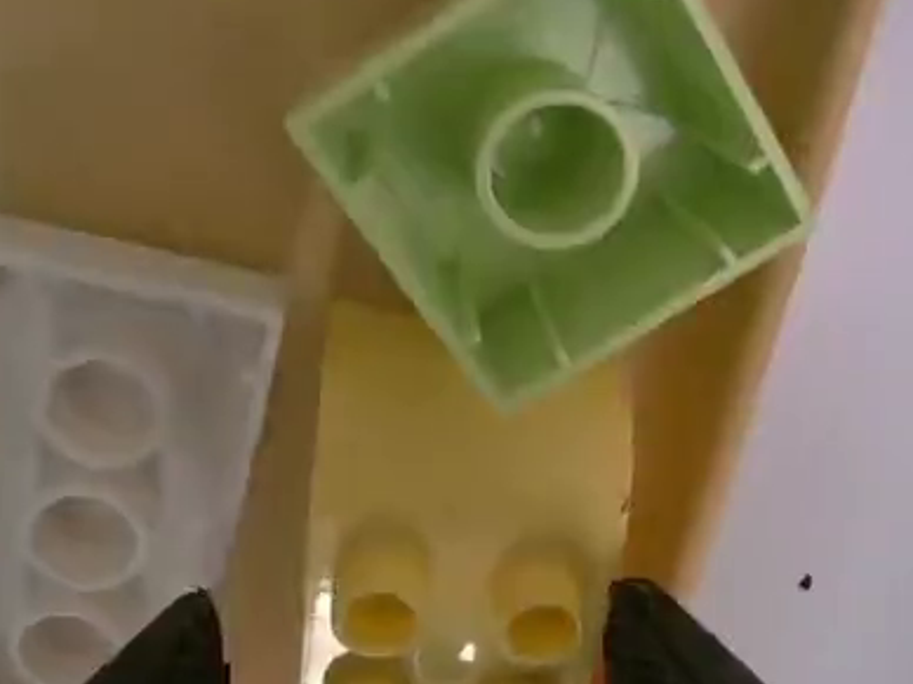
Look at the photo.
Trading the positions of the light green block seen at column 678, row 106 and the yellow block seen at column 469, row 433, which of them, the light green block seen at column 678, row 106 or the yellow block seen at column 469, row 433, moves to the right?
the yellow block
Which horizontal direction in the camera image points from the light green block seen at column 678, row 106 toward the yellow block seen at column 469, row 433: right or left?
left
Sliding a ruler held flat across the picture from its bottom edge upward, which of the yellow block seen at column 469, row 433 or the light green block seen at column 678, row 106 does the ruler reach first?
the yellow block
